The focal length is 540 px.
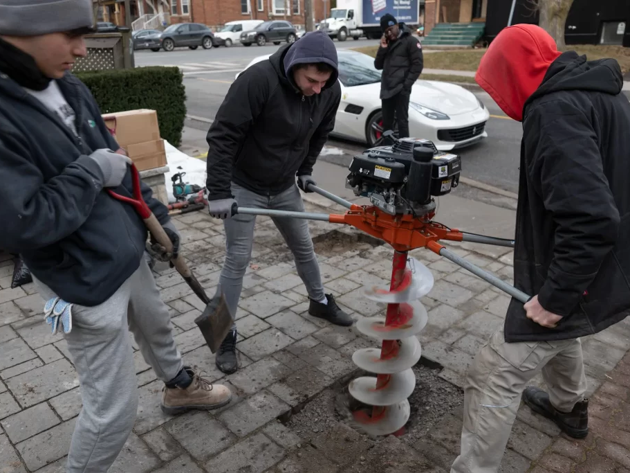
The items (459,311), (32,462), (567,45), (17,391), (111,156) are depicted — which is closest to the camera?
(111,156)

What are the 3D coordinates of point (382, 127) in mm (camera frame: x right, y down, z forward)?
(1042, -1667, 8311)

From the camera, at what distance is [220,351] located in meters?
3.19

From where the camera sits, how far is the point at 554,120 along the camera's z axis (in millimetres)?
1757

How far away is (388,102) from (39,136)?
6.77 metres

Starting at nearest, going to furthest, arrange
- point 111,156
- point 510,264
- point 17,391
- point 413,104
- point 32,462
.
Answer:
point 111,156, point 32,462, point 17,391, point 510,264, point 413,104

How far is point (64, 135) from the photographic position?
1.79 metres

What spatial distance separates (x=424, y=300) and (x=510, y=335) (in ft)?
5.94

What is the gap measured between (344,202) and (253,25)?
3464 cm

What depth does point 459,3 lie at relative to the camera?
1089 inches

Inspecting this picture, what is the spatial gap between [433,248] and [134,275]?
120cm

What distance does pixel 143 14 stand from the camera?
4711 cm

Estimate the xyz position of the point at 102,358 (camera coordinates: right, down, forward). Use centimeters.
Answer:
(-77, 44, 199)

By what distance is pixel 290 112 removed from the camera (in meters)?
2.90

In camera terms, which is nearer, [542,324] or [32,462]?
[542,324]

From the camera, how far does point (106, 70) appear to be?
23.6ft

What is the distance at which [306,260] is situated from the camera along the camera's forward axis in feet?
11.6

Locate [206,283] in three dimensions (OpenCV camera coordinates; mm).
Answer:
(-830, 360, 4163)

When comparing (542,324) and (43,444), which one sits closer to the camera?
(542,324)

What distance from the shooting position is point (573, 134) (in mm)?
1729

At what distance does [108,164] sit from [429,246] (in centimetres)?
126

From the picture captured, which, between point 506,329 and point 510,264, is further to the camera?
point 510,264

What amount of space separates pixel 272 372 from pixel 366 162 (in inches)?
56.1
